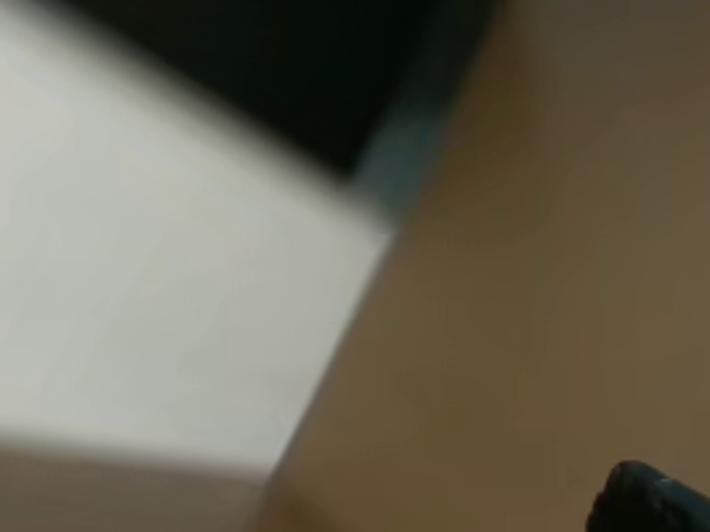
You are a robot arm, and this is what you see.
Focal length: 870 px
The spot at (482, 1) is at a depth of 48.7 inches.
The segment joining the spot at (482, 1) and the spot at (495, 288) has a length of 16.1 inches.
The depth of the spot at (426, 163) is 48.3 inches.
